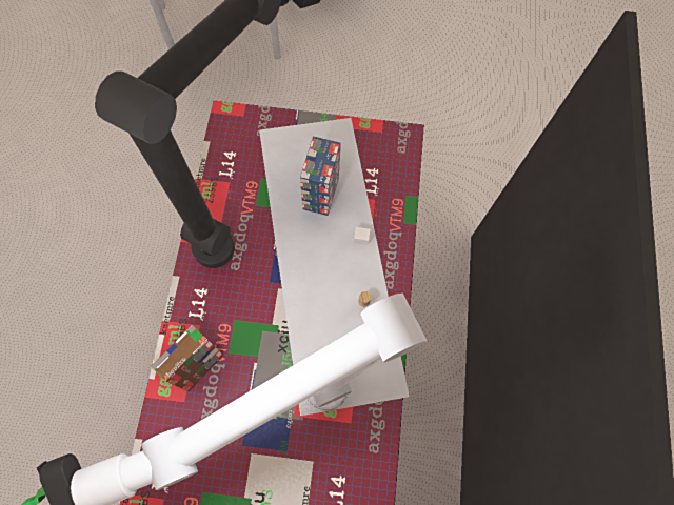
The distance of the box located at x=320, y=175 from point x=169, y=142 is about 39.2 centimetres.
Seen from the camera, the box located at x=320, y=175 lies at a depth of 111.9 centimetres.
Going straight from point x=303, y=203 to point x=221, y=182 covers 20.7 centimetres.
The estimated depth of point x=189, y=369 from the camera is 102.4 centimetres.
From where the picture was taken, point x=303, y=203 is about 123.3 centimetres away.
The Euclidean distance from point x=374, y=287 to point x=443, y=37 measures 148.5 centimetres.
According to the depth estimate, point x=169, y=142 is 78.4 centimetres from the camera.
